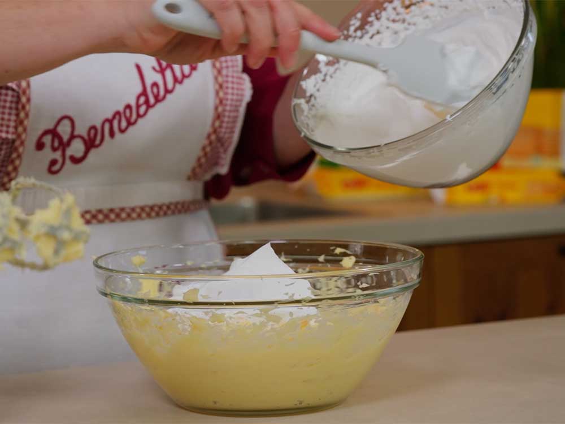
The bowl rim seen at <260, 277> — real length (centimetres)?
25.6 cm
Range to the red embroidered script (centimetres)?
131.0 cm
